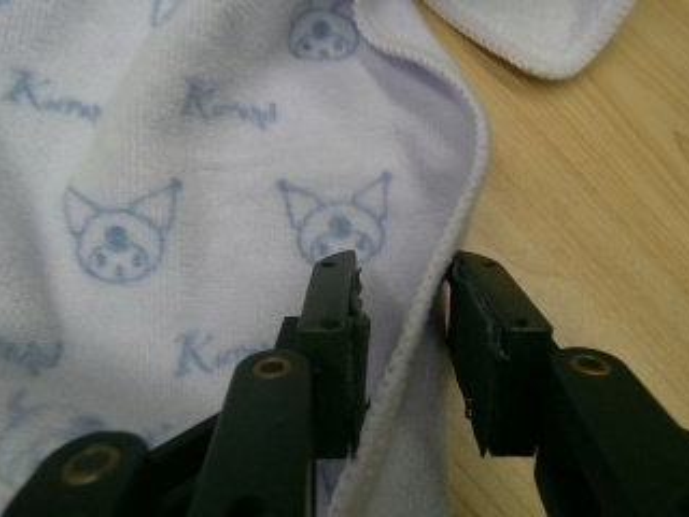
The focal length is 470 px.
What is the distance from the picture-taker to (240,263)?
0.099 meters

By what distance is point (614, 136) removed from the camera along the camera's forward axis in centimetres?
13.3

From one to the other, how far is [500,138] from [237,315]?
0.285 feet

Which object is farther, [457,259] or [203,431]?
[457,259]

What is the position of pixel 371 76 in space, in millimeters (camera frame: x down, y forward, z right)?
(-47, 121, 7)

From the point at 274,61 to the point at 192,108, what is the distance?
0.085 feet

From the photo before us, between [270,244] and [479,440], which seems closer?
[479,440]

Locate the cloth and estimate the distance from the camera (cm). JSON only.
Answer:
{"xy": [125, 162], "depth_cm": 10.1}

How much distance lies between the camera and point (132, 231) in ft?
0.324

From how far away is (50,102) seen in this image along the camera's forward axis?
108mm

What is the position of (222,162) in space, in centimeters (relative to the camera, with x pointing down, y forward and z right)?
(-2.2, 10.7, -2.7)

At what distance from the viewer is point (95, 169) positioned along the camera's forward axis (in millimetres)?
102

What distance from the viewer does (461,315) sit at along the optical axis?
0.285 feet

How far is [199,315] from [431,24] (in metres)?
0.108

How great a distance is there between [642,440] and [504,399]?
0.021 meters

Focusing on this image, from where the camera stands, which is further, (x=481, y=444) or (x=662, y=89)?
(x=662, y=89)

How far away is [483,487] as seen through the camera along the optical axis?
0.102 metres

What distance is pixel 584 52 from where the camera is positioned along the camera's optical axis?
0.137 meters
